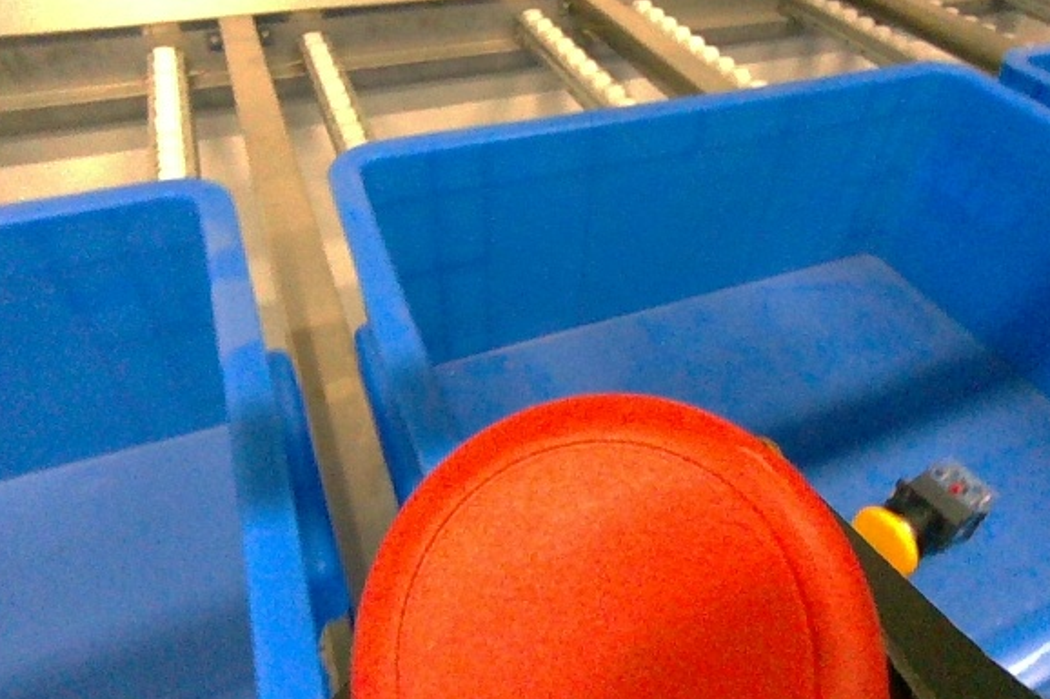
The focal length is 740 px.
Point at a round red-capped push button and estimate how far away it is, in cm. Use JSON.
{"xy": [618, 576], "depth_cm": 6.2}
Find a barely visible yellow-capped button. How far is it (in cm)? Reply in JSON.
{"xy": [889, 534], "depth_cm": 37.7}
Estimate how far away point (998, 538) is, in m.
0.413
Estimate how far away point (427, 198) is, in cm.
38.8
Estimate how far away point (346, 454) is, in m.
0.405
